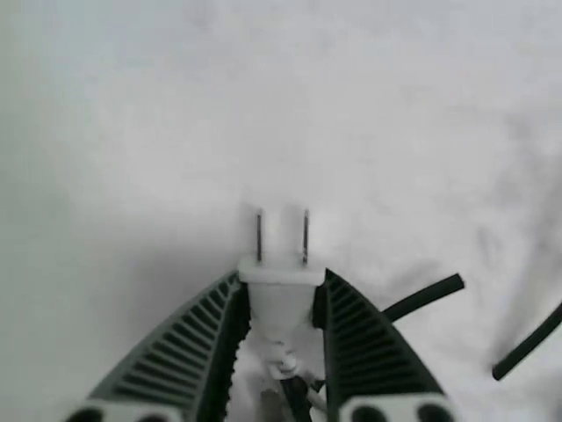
**What's the camera depth reading for point (385, 331)? Answer in a sentence.**
The depth is 9.7 centimeters.

**Which is the closer of the two, point (21, 356) or point (57, 64)? Answer in a sentence.**
Point (57, 64) is closest.

**How do point (15, 338) and point (226, 22) compare, which is closer to the camera? Answer in a sentence.**
Point (226, 22) is in front.

**Depth estimate for point (369, 236), please. Tell me briefly.**
Approximately 12.0 centimeters.

**Is the separation between point (277, 188) and the camera under 7 centimeters? Answer yes or no.**
no

**Please give distance of point (385, 331) from point (226, 22). Tell me briefly.**
~8.6 centimeters

